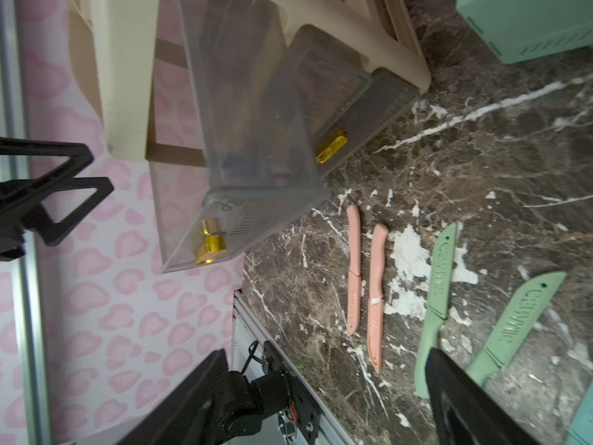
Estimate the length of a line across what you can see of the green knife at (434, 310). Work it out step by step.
Physical span ≈ 17.1 cm
Endpoints: (422, 398), (447, 226)
Span in the image = √((447 − 422)² + (398 − 226)²) = 174 px
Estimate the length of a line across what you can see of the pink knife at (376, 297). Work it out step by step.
Physical span ≈ 16.9 cm
Endpoints: (373, 366), (380, 223)
Span in the image = √((380 − 373)² + (366 − 223)²) = 143 px
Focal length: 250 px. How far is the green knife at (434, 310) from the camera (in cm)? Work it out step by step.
Depth = focal length × physical span ÷ span in the image = 250 × 17.1 ÷ 174 = 24.6 cm
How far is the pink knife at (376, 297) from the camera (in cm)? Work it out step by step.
Depth = focal length × physical span ÷ span in the image = 250 × 16.9 ÷ 143 = 29.5 cm
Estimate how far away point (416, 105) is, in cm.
26.6
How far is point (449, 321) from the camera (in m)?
0.244
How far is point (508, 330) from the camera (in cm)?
20.2
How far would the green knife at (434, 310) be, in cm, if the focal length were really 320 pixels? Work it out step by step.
Depth = focal length × physical span ÷ span in the image = 320 × 17.1 ÷ 174 = 31.4 cm
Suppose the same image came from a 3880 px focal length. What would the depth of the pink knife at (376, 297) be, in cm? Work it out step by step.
Depth = focal length × physical span ÷ span in the image = 3880 × 16.9 ÷ 143 = 458.5 cm
